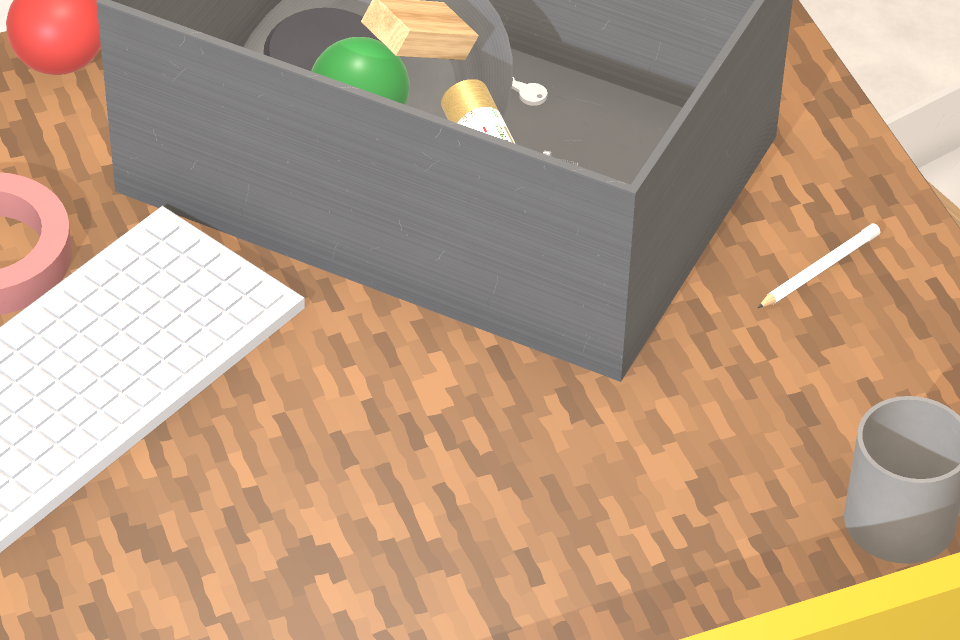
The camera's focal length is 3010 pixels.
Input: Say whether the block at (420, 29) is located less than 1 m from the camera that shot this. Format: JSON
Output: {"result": false}
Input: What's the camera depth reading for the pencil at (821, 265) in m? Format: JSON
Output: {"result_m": 2.01}
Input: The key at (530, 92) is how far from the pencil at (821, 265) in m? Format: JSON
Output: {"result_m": 0.26}
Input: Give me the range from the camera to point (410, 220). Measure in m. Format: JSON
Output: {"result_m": 1.93}
